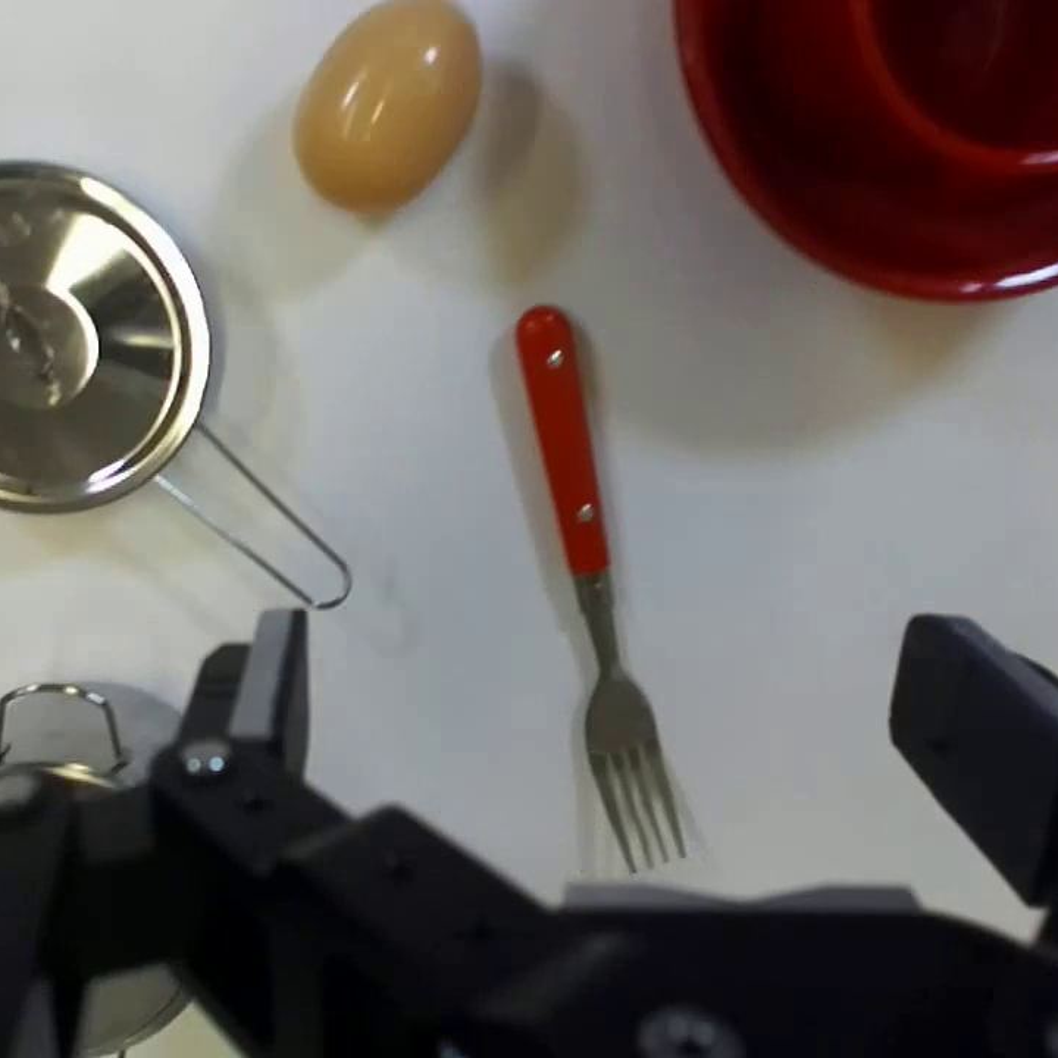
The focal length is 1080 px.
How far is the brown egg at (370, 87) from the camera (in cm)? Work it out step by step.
Physical span ≈ 4.3 cm
Opposite edges: (325, 52), (454, 152)
Span in pixels = √((454 - 325)² + (152 - 52)²) = 163 px
Depth = focal length · physical span / span in pixels = 1080 · 4.3 / 163 = 28.5 cm
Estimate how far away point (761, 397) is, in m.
0.343
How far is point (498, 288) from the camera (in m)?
0.332
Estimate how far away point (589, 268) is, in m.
0.331
